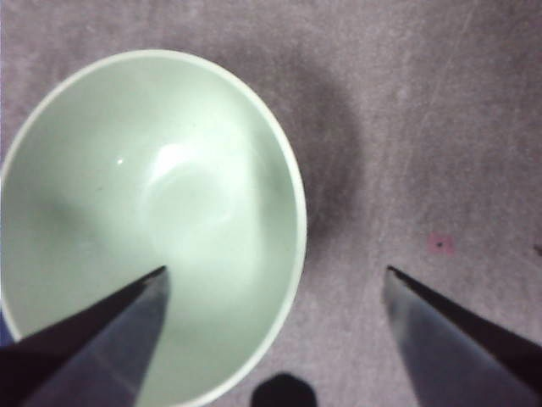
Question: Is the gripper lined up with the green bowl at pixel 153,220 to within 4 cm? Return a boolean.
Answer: False

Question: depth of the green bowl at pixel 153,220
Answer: Approximately 20.8 cm.

